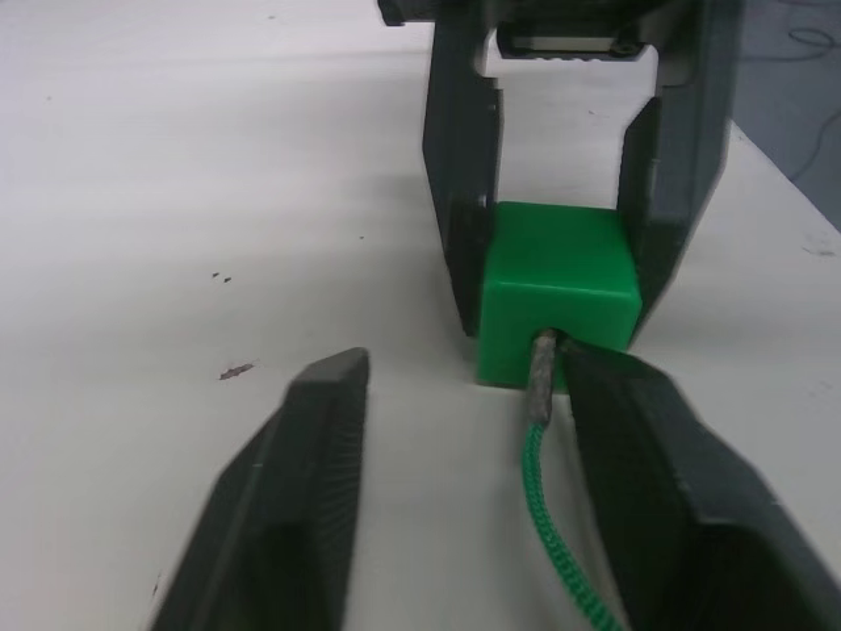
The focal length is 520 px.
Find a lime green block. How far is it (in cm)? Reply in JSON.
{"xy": [559, 268], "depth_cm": 9.7}
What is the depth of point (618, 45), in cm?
12.3
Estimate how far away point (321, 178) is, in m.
0.17
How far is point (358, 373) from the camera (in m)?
0.09
